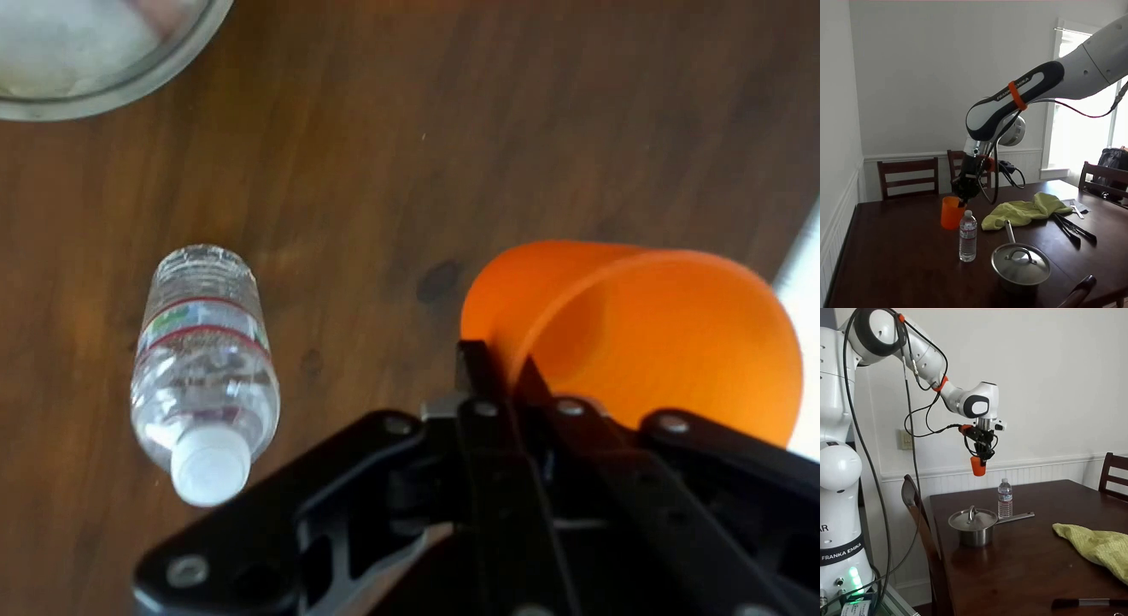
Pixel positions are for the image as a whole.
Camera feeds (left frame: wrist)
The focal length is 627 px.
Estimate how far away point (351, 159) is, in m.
0.409
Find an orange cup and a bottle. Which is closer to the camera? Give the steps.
Orange cup: at (666, 333), depth: about 19.1 cm
Bottle: at (206, 378), depth: about 26.0 cm
Depths: 19.1 < 26.0
Closer to the camera: orange cup
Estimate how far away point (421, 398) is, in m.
0.501
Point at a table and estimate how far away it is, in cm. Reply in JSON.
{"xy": [359, 172], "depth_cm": 41.5}
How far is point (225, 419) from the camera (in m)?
0.249
